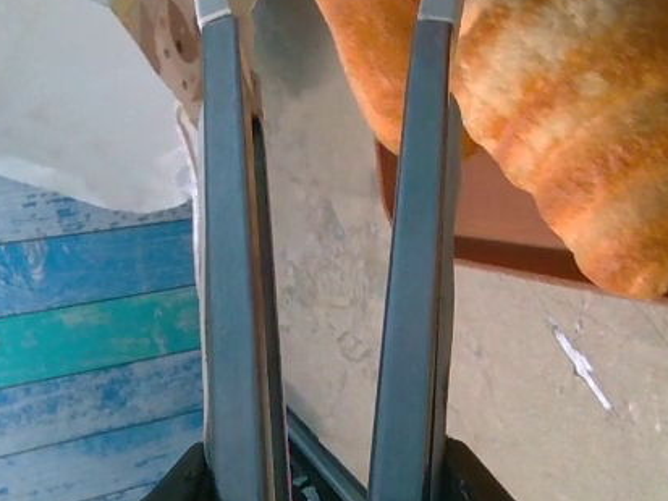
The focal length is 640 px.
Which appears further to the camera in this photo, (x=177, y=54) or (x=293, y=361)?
(x=293, y=361)

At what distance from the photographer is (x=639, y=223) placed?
15.7 centimetres

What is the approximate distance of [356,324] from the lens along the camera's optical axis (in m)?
0.401

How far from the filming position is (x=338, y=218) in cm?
40.3

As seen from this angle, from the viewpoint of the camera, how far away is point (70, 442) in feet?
2.421

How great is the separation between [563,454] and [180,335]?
60.5cm

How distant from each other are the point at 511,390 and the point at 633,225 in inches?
4.84

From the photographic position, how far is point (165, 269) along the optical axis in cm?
75.8

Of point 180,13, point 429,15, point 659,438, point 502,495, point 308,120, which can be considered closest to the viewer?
point 502,495

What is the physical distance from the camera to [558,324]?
0.757ft

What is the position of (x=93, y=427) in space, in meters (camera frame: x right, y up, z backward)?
(-0.288, -0.212, -0.747)

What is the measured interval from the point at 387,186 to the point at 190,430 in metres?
0.590

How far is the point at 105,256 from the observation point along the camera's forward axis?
2.383ft

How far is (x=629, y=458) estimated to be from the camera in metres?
0.209

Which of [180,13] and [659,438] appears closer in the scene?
[659,438]

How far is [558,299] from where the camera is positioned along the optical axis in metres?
0.229

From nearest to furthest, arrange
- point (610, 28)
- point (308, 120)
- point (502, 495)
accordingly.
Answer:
1. point (502, 495)
2. point (610, 28)
3. point (308, 120)

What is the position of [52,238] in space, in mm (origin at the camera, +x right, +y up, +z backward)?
(-316, 14, -701)

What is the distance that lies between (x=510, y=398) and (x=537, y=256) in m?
0.070

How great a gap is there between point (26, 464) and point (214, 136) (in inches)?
29.94

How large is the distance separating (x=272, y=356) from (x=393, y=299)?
19 mm

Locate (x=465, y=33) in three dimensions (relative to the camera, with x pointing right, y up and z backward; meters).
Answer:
(0.035, 0.058, -0.170)

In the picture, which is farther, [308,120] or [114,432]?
[114,432]
